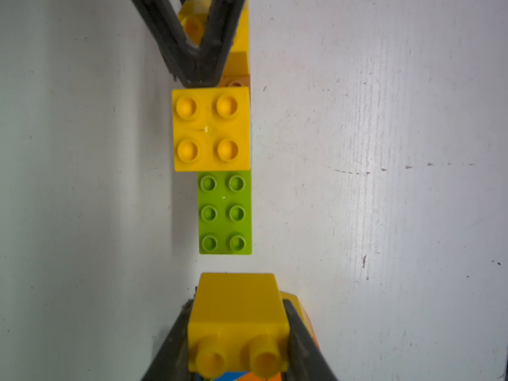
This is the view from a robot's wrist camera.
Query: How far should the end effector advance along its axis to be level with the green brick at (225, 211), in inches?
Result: 1.2in along the approach axis.
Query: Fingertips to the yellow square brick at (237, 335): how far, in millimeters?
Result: About 25mm from the yellow square brick at (237, 335).
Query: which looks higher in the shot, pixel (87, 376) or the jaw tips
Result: In the shot, the jaw tips appear higher than pixel (87, 376).
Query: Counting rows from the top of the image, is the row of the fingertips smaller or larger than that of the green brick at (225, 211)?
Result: The row number is larger for the fingertips.
